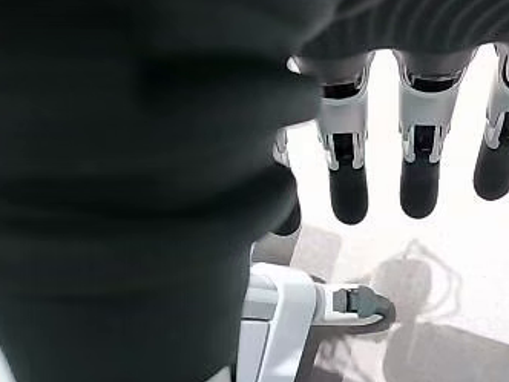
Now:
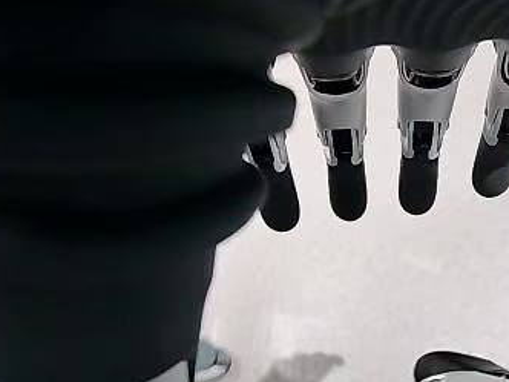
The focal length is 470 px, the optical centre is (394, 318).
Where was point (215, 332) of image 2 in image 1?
[376, 270]
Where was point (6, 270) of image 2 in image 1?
on the gripper
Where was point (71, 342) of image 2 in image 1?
on the gripper
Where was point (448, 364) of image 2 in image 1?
out of view
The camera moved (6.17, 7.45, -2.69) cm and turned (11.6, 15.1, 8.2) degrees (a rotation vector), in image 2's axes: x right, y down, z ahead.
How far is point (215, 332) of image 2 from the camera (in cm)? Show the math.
In image 1: (376, 270)
Lens distortion: small
Without the rotation = (376, 270) rotated by (-11.6, -15.1, -8.2) degrees = (248, 378)
Shift in y = 378 - 332 = 46 px
Pixels from centre = 378 - 318 = 60 px
Depth = (focal length * move down - pixels from centre * move ahead) / shift = (470 * 7.45 - 60 * (-2.69)) / 46 = (3501.5 - (-161.4)) / 46 = 3662.9 / 46 = 79.6 cm
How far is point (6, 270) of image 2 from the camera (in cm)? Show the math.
In image 1: it moves with the camera, so can't triangulate
Estimated depth ~ 4.2 cm
